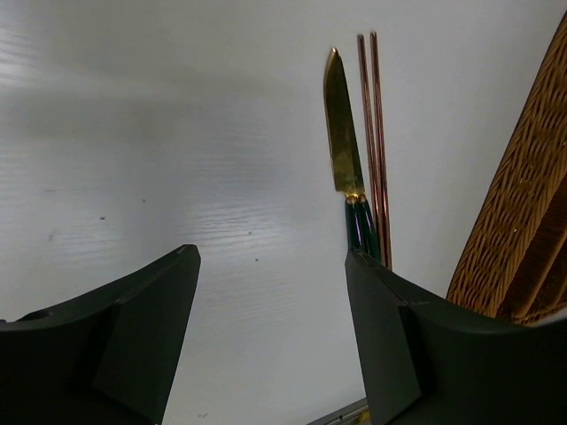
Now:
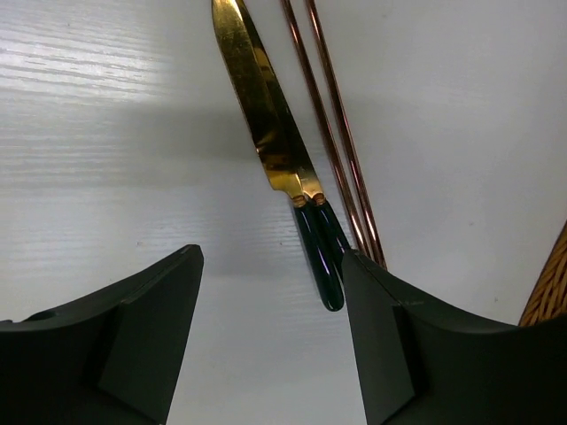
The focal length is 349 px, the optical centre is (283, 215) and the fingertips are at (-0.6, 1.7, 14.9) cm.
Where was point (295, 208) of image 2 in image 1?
[348, 204]
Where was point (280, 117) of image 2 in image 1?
[351, 143]
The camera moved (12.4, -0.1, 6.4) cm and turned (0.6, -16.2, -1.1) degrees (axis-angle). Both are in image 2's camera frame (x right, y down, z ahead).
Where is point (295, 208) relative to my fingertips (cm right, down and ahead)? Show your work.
Match in image 1: (348, 204)
Lens distortion: small
Corrected for the turn = (348, 204) rotated by (-0.6, 16.2, 1.1) degrees = (459, 209)
Disparity in x = 459 − 295 = 164 px
Pixels from centre = 459 − 283 = 176 px
Depth = (focal length × move right − pixels from centre × move ahead) / disparity = (349 × 12.4 − 176 × 6.4) / 164 = (4327.6 − 1126.4) / 164 = 3201.2 / 164 = 19.5 cm
Right of the camera = (x − centre x) × depth / focal length = (295 − 283) × 19.5 / 349 = 0.7 cm
Down from the camera = (y − centre y) × depth / focal length = (208 − 215) × 19.5 / 349 = -0.4 cm
From the fingertips = (right, down, depth) − fingertips = (0.7, -0.4, 19.5) − (-0.6, 1.7, 14.9) = (1.3, -2.1, 4.6) cm
Would closing now pinch that exact spot? no
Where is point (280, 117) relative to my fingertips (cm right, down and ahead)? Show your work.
Match in image 1: (351, 143)
Lens distortion: small
Corrected for the turn = (351, 143) rotated by (-0.6, 16.2, 1.1) degrees = (464, 142)
Disparity in x = 464 − 280 = 184 px
Pixels from centre = 464 − 283 = 181 px
Depth = (focal length × move right − pixels from centre × move ahead) / disparity = (349 × 12.4 − 181 × 6.4) / 184 = (4327.6 − 1158.4) / 184 = 3169.2 / 184 = 17.2 cm
Right of the camera = (x − centre x) × depth / focal length = (280 − 283) × 17.2 / 349 = -0.1 cm
Down from the camera = (y − centre y) × depth / focal length = (117 − 215) × 17.2 / 349 = -4.8 cm
From the fingertips = (right, down, depth) − fingertips = (-0.1, -4.8, 17.2) − (-0.6, 1.7, 14.9) = (0.5, -6.5, 2.3) cm
Would closing now pinch that exact spot? no
